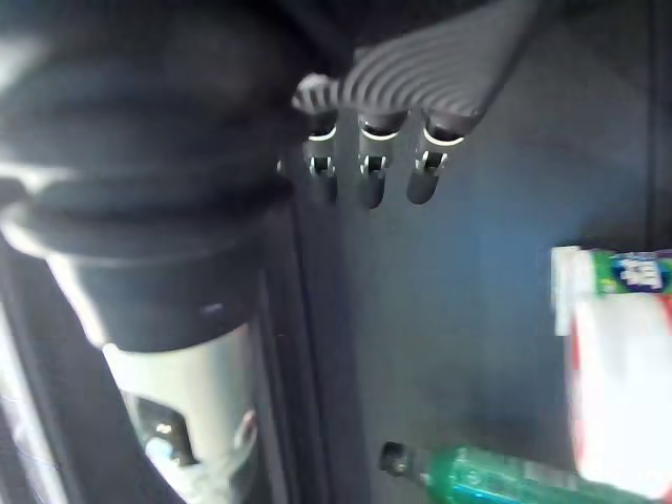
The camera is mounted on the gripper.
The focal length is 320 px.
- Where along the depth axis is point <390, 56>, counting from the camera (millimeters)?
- 62 millimetres.
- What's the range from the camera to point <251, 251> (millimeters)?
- 60 millimetres.
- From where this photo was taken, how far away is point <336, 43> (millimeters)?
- 50 millimetres.
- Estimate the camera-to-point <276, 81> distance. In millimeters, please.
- 47 millimetres.
